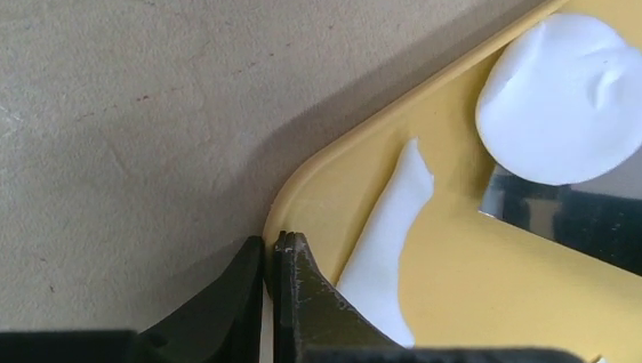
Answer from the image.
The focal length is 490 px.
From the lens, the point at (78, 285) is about 135 millimetres away.
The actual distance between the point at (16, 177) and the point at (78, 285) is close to 34 millimetres.
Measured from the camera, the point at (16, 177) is 122 millimetres away.
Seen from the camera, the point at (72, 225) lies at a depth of 130 millimetres.
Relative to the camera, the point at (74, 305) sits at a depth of 135 millimetres.
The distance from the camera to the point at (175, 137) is 136 millimetres.
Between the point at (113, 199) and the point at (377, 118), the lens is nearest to the point at (113, 199).
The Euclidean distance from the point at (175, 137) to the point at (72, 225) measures 36 millimetres.
